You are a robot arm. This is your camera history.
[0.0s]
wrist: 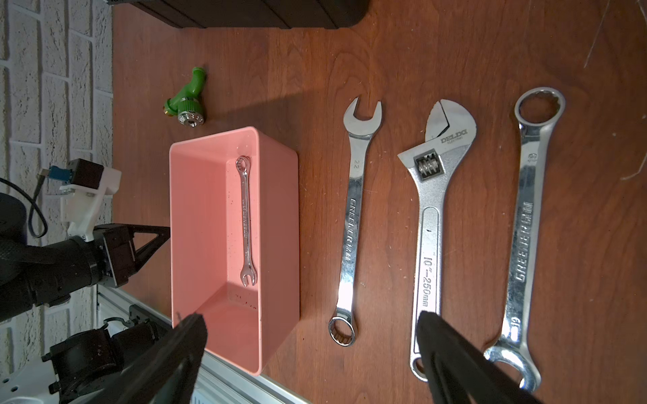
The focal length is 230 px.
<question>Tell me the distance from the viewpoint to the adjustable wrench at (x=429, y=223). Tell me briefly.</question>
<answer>20.9 cm.</answer>
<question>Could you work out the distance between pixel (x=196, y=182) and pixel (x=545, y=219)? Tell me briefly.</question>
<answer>About 37.4 cm.</answer>
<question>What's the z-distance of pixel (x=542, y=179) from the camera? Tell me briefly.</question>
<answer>Around 17.1 cm.</answer>
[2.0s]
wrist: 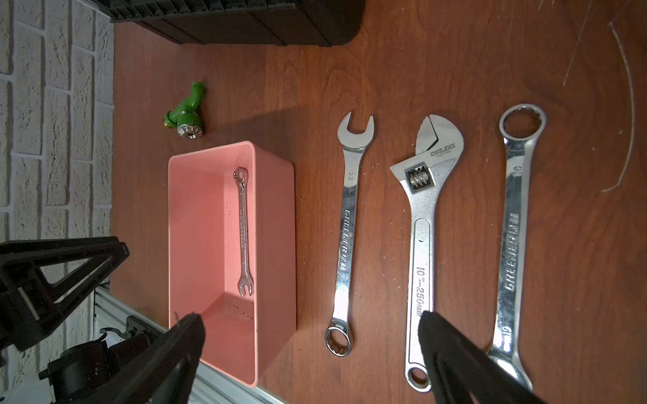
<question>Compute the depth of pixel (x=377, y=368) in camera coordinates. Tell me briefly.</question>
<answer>Roughly 24.4 cm.</answer>
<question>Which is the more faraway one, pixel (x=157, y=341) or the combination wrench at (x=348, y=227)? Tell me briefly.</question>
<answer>The combination wrench at (x=348, y=227), I'd say.</answer>
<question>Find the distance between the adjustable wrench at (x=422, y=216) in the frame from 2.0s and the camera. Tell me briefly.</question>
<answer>About 21.3 cm from the camera.</answer>
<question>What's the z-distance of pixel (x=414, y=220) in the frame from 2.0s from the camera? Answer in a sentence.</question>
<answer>I'd estimate 21.7 cm.</answer>
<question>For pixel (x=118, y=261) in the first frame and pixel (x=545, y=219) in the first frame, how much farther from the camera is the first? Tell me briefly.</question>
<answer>Close to 11.1 cm.</answer>
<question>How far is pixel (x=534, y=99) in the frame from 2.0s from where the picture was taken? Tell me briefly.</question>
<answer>18.2 cm.</answer>
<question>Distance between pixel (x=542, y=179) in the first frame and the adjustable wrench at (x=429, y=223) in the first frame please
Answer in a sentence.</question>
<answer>I get 8.4 cm.</answer>
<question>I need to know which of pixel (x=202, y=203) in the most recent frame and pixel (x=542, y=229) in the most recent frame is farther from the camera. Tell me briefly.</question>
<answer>Pixel (x=202, y=203) in the most recent frame, I'd say.</answer>
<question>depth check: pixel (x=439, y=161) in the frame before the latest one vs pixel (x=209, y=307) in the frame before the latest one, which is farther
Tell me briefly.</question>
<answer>Pixel (x=209, y=307) in the frame before the latest one.</answer>
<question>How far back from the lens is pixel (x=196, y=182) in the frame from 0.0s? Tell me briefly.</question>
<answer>Roughly 31.6 cm.</answer>
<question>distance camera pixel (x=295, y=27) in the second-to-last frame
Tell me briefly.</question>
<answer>29.0 cm, roughly.</answer>
